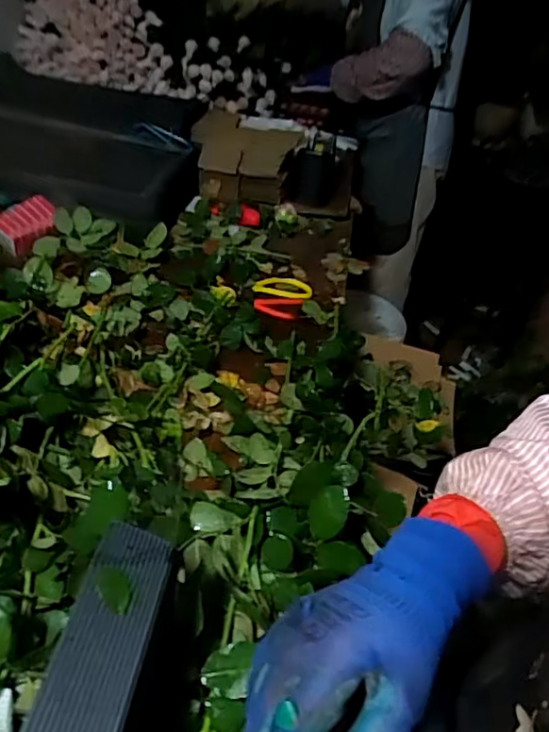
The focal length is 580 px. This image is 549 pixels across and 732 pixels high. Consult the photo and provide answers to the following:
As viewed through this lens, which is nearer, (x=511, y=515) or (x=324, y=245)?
(x=511, y=515)

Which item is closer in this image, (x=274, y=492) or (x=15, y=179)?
(x=274, y=492)

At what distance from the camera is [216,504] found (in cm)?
59.3

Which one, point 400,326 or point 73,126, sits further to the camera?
point 400,326

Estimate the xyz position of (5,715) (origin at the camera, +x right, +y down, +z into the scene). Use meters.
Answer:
(-0.193, 0.250, 0.417)

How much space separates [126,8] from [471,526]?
6.074 feet

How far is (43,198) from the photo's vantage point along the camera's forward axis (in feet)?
3.29

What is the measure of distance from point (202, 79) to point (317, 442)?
1296 mm

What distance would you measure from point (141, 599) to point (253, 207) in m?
0.94

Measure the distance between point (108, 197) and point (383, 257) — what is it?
3.436 feet

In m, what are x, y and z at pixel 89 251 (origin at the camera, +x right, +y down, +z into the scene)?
(-0.306, -0.189, 0.965)

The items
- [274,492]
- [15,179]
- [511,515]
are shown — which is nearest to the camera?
[511,515]

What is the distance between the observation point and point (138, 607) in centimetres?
36.7

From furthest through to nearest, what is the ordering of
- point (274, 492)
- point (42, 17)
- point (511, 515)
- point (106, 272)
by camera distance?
point (42, 17) → point (106, 272) → point (274, 492) → point (511, 515)

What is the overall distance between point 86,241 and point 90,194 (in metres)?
0.10

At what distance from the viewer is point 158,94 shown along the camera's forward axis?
5.282 ft

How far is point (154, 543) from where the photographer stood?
15.66 inches

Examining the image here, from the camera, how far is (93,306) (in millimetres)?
884

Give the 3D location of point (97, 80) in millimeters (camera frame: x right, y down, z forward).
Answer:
(-494, -797, 1629)

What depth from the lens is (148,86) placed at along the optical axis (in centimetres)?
161.9

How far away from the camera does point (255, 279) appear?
3.267ft

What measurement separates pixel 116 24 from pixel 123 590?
5.843ft

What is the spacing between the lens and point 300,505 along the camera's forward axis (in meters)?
0.61
